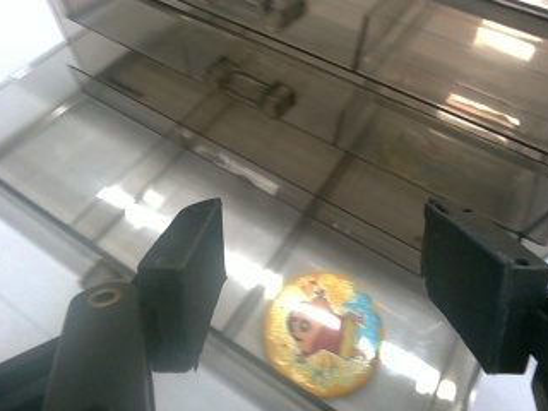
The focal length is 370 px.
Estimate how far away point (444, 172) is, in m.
0.125
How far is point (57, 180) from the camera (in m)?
0.174
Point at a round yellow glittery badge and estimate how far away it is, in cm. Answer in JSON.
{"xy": [322, 321], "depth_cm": 14.0}
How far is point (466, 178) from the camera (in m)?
0.122
